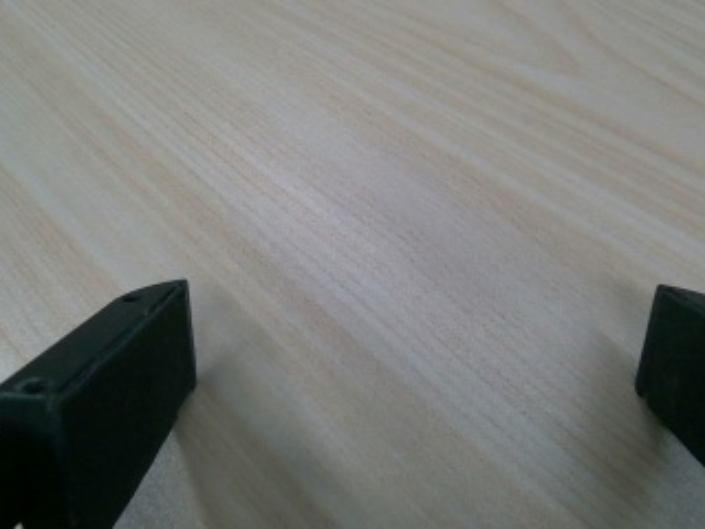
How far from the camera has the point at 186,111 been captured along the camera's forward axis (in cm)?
13.5

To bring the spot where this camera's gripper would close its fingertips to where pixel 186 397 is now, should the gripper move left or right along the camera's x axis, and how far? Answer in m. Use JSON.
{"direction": "left", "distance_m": 0.045}

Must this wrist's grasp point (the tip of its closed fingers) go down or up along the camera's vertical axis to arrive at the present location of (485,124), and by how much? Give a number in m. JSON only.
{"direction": "up", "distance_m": 0.045}

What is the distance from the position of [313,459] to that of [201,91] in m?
0.105

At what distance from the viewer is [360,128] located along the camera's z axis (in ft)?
0.428

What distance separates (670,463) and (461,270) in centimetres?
5.6

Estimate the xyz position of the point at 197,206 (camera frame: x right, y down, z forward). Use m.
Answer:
(-0.038, -0.015, 0.120)

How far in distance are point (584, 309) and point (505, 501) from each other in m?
0.045

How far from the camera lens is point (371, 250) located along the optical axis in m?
0.113

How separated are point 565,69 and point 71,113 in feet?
0.468

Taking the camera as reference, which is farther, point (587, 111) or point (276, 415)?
point (587, 111)

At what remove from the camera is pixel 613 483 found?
0.291 feet

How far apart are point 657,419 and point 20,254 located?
14.6cm

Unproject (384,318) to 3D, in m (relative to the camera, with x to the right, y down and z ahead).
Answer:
(0.007, 0.012, 0.105)

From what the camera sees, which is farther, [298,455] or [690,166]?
[690,166]

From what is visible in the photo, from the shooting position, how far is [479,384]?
0.098 meters

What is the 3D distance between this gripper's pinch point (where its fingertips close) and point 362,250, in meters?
0.014

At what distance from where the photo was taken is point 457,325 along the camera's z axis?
0.104m

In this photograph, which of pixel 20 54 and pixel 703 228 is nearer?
pixel 703 228

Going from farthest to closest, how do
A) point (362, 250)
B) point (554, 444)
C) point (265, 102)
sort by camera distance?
point (265, 102)
point (362, 250)
point (554, 444)

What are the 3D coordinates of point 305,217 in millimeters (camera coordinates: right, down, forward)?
(-11, -12, 118)

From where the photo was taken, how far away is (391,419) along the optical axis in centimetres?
9.6

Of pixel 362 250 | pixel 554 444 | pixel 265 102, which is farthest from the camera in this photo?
pixel 265 102

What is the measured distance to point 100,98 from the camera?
0.138 meters

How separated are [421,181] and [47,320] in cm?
9.3

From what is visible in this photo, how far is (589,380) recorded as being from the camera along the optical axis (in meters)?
0.098

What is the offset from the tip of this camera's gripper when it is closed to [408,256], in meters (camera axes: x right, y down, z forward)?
(0.001, -0.008, 0.000)
